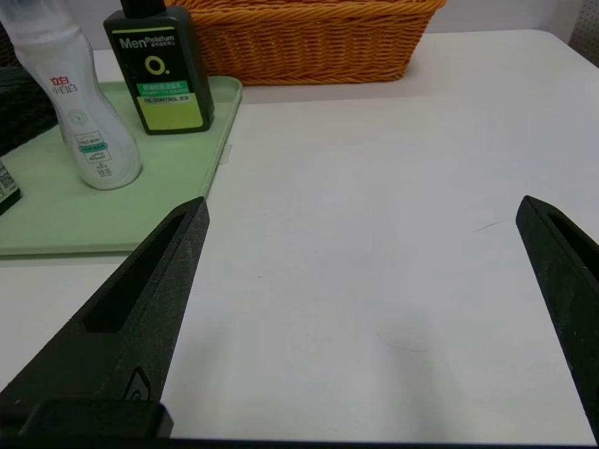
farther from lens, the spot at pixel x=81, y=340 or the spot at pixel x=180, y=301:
The spot at pixel x=180, y=301
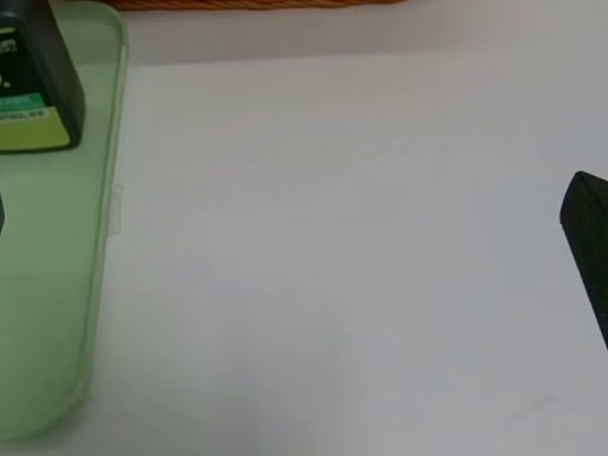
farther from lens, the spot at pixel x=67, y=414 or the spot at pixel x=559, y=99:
The spot at pixel x=559, y=99
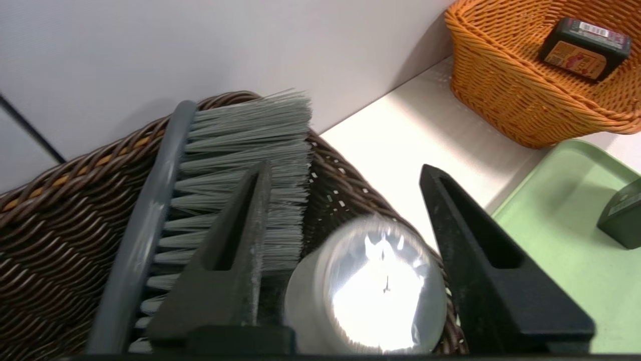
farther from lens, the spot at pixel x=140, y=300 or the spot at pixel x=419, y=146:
The spot at pixel x=419, y=146
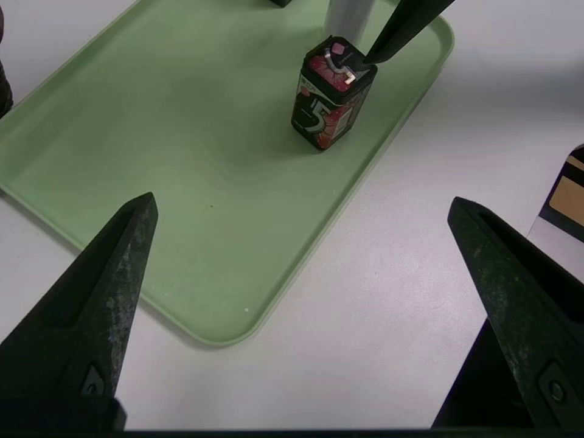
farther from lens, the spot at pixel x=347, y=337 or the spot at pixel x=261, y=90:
The spot at pixel x=261, y=90
